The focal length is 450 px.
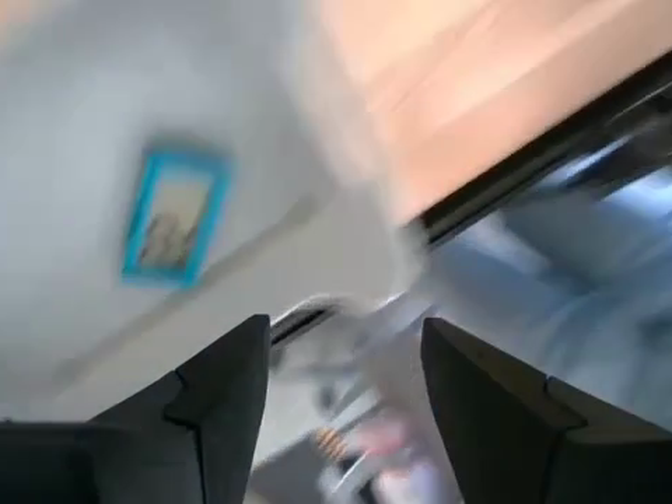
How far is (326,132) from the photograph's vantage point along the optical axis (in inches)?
8.42

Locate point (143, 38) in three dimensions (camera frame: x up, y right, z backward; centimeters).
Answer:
(7.8, -7.0, -16.0)

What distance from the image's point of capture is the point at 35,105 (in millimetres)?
156

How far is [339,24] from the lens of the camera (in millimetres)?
187

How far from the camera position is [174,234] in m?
0.21

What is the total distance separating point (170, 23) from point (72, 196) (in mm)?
79

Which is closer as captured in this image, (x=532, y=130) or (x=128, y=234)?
(x=128, y=234)

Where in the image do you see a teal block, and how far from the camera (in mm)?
(175, 212), 202 mm

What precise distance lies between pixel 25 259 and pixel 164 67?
10.0cm

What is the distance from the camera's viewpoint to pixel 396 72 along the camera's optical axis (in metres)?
0.21

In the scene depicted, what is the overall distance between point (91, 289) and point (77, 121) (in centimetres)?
7.9

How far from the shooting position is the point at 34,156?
0.17 m

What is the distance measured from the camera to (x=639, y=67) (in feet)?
0.91

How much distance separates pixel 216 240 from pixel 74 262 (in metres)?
0.06

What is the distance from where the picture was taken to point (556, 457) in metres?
0.06

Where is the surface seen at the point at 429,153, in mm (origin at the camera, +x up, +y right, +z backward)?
(53, 49, -247)

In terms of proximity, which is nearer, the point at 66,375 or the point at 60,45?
the point at 60,45

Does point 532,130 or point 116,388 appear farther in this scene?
point 532,130
